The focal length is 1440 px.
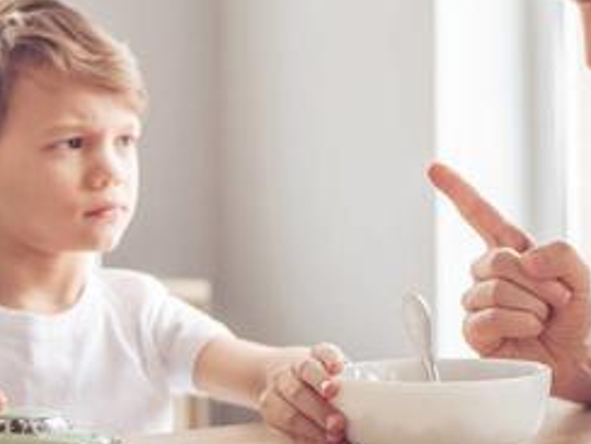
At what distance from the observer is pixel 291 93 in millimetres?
2846

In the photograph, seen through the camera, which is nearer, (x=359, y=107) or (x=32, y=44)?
(x=32, y=44)

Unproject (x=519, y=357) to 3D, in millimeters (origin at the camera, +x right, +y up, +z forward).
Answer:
(183, -111, 1174)

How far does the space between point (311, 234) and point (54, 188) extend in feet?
4.17

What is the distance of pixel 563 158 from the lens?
8.50 ft

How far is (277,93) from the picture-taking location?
2888 mm

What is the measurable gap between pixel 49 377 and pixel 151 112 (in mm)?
1499

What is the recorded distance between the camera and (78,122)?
1.56 metres

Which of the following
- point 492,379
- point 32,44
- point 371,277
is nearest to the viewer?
point 492,379

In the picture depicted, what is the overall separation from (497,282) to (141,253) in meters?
1.88

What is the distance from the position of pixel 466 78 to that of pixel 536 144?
0.19m

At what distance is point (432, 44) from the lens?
2504mm

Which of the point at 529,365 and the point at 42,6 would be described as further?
the point at 42,6

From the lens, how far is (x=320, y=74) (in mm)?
2761

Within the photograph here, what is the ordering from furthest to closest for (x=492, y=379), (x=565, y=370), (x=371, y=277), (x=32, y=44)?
(x=371, y=277) → (x=32, y=44) → (x=565, y=370) → (x=492, y=379)

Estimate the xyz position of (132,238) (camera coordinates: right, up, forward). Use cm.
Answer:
(-33, -3, 293)

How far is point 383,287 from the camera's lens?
2.62m

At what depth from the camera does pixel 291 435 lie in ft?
3.24

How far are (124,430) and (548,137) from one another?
4.26 ft

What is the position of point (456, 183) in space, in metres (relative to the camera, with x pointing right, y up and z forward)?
(0.13, 0.03, 1.14)

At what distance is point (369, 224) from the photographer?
2643 millimetres

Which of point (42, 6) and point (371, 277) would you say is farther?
point (371, 277)

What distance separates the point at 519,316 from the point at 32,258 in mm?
650
